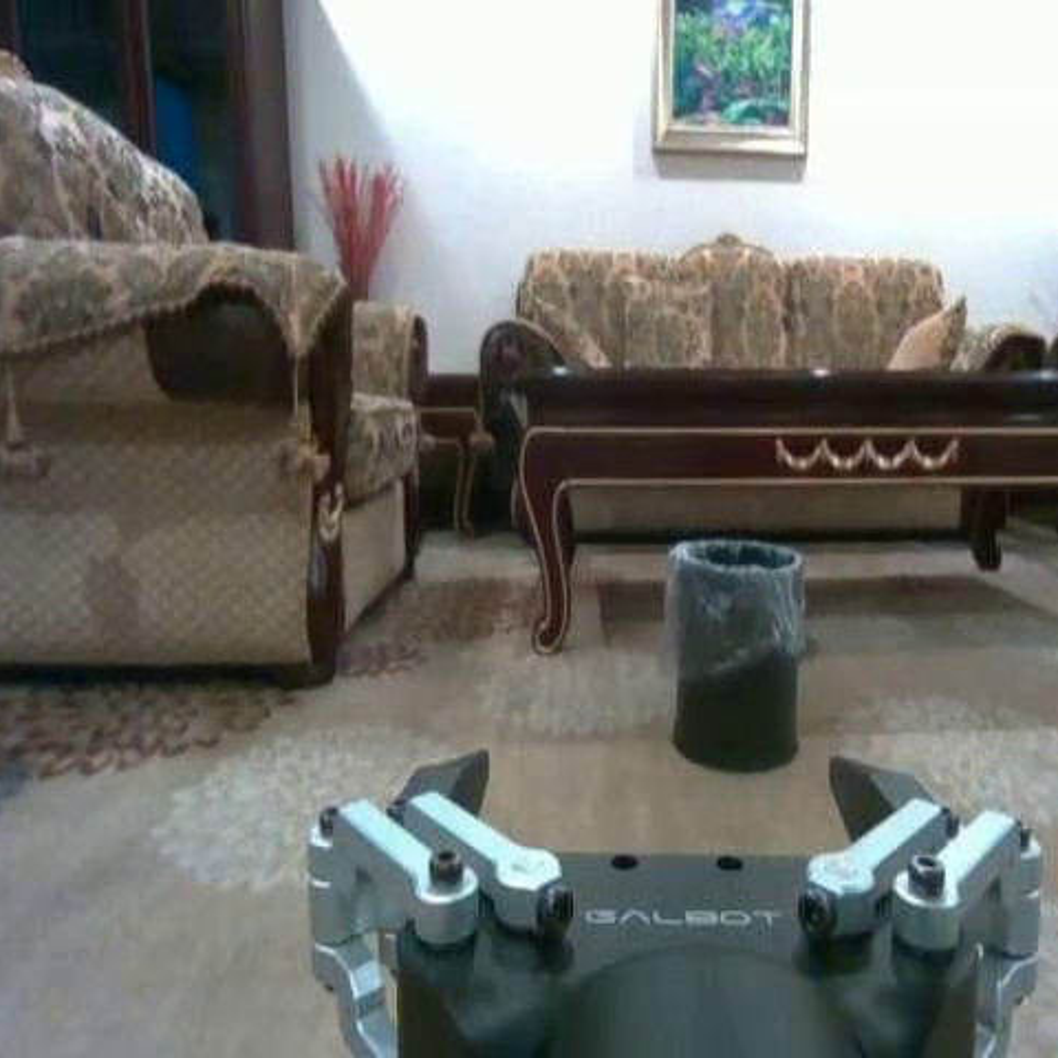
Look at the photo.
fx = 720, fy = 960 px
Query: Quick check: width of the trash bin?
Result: Around 20.5 centimeters
